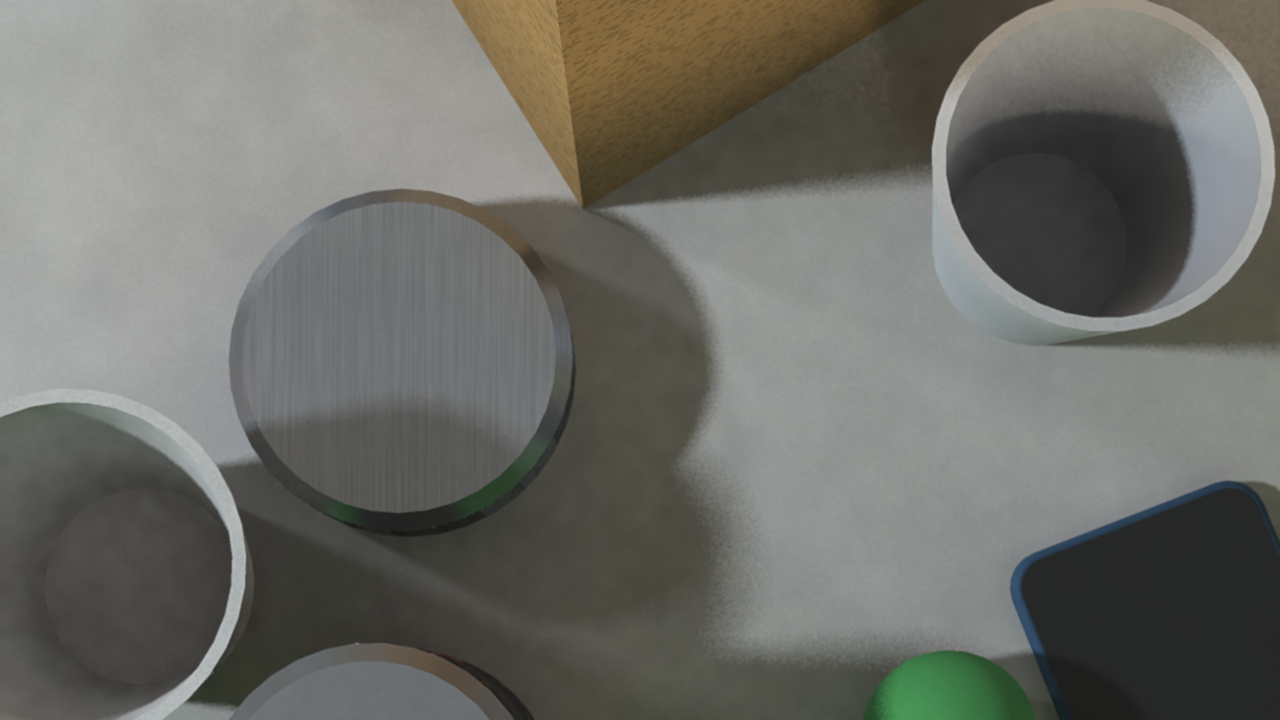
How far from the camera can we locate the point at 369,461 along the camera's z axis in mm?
677

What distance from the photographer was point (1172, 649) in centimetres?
69.7

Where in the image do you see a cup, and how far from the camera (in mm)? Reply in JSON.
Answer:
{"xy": [1096, 172], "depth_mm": 714}

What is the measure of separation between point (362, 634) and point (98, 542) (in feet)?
0.23

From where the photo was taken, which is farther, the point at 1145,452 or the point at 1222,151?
the point at 1145,452

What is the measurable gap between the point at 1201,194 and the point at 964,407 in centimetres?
9.4

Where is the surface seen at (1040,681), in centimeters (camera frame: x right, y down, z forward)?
(10.2, 8.2, 70.4)

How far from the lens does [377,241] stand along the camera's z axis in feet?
2.24

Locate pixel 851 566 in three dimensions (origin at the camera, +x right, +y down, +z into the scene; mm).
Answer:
(54, 53, 708)

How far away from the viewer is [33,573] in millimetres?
696

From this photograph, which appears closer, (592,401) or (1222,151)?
(1222,151)

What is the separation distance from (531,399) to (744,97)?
97mm

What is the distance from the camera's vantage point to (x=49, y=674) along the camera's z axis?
67.4 centimetres

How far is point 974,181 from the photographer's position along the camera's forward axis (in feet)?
2.35

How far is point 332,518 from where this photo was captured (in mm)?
704

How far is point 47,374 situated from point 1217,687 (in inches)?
12.15

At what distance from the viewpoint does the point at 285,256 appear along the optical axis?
0.68 m
